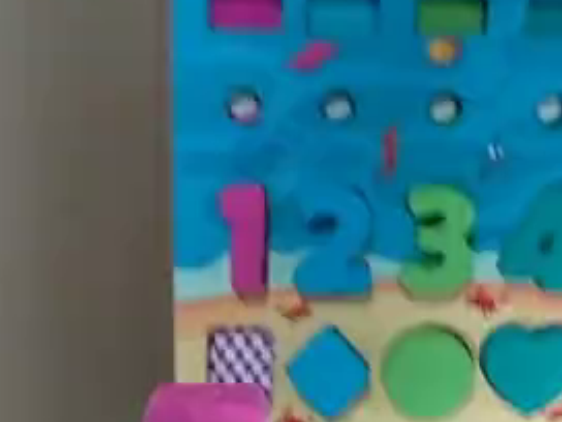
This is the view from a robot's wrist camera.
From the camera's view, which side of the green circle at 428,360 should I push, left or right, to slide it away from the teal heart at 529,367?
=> right
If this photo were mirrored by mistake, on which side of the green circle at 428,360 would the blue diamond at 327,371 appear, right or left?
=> right
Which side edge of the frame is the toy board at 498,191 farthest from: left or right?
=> left
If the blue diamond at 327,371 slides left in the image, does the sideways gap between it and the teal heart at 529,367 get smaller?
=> no
